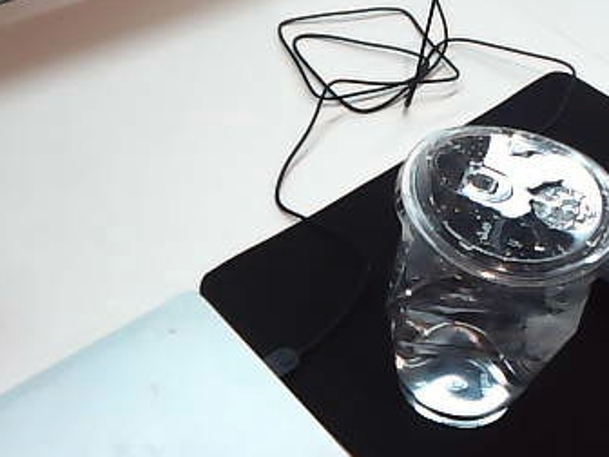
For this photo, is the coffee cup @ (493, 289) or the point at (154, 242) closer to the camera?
The coffee cup @ (493, 289).
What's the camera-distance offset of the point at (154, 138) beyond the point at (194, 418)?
Around 16.9 cm.
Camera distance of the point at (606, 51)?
Around 68.0 cm.
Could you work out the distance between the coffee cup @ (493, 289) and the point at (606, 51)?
Around 42.2 cm.
